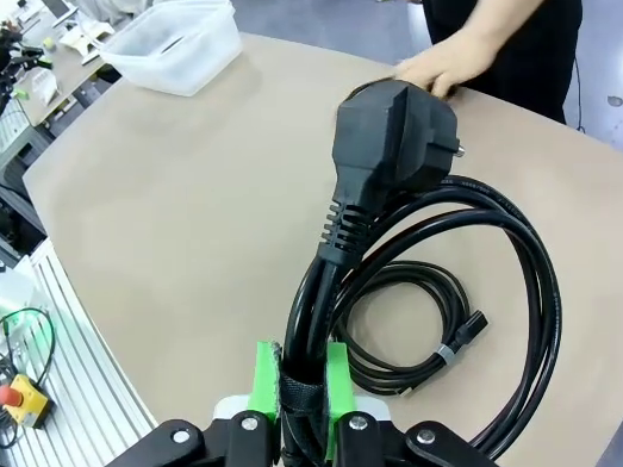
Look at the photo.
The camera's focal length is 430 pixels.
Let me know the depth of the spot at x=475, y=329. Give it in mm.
The spot at x=475, y=329 lies at roughly 372 millimeters from the camera.
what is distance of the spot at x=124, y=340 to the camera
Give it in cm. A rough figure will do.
The camera is separated from the spot at x=124, y=340 by 52 centimeters.
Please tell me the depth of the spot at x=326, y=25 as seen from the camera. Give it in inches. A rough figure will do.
Looking through the camera, the spot at x=326, y=25 is about 106 inches away.
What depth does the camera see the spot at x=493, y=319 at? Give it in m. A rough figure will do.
From the lens, the spot at x=493, y=319 is about 0.39 meters away.
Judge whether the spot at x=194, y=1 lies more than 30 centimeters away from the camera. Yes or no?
yes
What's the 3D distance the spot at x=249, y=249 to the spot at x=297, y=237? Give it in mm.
Straight-line distance, the spot at x=249, y=249 to the spot at x=297, y=237: 63 millimeters.
